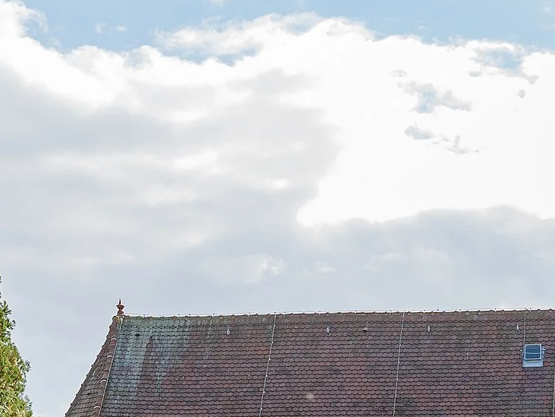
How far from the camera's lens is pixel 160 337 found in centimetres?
3235

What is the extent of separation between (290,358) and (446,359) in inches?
114

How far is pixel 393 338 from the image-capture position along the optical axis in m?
31.3

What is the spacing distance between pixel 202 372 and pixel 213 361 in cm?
31

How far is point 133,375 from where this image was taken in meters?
31.7

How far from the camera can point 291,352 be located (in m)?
31.5

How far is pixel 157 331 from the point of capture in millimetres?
32448

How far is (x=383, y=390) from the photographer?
100ft

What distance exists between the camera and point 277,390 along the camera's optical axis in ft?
102

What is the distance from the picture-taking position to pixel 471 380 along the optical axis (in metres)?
30.3

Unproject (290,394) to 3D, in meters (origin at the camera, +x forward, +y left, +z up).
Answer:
(30.82, -0.23, -3.33)

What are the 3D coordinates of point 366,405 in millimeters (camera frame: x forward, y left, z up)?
(30355, -1584, -3502)

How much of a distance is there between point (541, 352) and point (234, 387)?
559cm

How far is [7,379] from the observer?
76.3 feet

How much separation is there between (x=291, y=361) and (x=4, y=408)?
9684 millimetres

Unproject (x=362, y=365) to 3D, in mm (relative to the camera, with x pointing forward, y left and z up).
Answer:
(31010, -1535, -2849)
